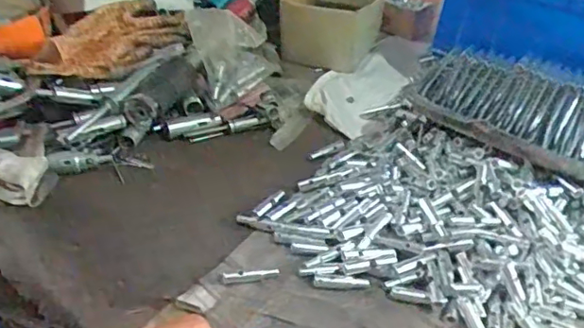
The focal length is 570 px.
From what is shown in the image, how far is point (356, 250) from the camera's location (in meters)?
0.54

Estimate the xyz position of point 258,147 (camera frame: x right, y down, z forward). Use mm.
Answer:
(-40, -19, 685)

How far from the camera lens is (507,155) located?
0.63 m

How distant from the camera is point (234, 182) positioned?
636mm

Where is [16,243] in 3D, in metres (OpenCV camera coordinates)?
(-0.256, 0.074, 0.529)

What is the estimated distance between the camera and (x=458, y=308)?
50.2 centimetres

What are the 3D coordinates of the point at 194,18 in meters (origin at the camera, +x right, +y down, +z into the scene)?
(-0.124, -0.185, 0.720)

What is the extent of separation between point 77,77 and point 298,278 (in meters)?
0.35

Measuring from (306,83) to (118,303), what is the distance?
428 mm

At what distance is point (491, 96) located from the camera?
0.68 m

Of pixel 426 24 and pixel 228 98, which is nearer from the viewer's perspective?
pixel 228 98

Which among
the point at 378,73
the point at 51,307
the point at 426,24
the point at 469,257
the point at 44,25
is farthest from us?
the point at 426,24

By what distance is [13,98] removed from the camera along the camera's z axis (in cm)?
62.1

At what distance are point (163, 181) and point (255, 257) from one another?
0.530ft

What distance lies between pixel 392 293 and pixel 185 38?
408 mm

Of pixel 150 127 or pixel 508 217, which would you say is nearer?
pixel 508 217

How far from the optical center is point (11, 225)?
0.55m

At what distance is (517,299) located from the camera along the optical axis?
51.2 cm

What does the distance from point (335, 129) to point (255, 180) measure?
5.67 inches

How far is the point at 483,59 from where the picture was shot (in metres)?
0.72

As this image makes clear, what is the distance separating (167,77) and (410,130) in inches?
11.72

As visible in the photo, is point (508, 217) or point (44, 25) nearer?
point (508, 217)

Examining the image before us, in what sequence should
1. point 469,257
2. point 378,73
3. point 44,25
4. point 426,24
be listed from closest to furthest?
point 469,257, point 44,25, point 378,73, point 426,24
